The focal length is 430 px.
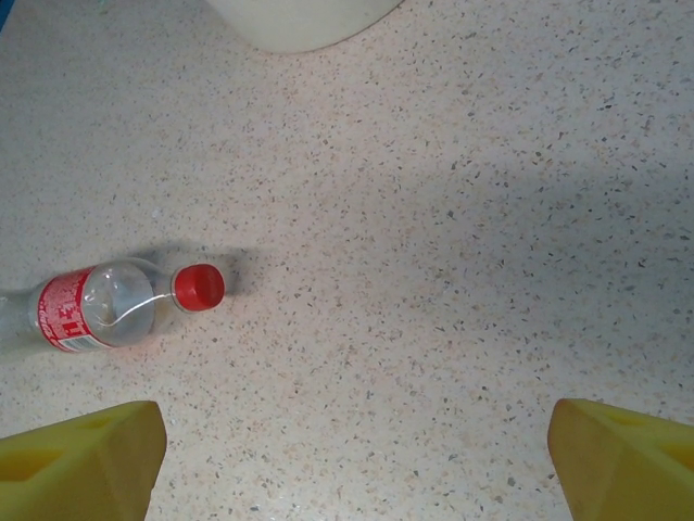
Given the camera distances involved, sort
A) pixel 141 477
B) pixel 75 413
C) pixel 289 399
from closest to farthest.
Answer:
1. pixel 141 477
2. pixel 289 399
3. pixel 75 413

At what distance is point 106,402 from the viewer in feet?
1.064

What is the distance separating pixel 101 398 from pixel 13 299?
0.102m

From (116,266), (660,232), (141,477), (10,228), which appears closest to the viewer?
(141,477)

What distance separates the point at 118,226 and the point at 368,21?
0.273 metres

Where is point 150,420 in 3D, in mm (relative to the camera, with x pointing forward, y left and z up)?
(87, 41, -33)

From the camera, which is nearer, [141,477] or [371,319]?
[141,477]

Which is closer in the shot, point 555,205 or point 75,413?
point 555,205

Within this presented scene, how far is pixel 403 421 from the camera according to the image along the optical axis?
0.749 ft

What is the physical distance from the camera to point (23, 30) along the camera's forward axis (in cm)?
59.9

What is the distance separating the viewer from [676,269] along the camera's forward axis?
0.645ft

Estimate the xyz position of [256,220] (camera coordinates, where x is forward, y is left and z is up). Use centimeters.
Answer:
(31.4, 6.6, 2.9)

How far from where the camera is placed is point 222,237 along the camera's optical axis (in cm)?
32.4

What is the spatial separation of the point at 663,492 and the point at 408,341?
0.180m

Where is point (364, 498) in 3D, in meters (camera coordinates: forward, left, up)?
(0.225, -0.009, -0.128)

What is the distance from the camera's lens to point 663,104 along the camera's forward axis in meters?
0.220

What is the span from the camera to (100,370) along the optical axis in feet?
1.108

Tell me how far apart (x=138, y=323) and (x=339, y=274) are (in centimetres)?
14.1

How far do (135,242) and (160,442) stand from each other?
312 mm

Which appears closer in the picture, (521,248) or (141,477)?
(141,477)

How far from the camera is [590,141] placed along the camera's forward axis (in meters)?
0.230

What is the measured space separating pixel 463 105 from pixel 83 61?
0.470 meters

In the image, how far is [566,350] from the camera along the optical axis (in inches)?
8.10
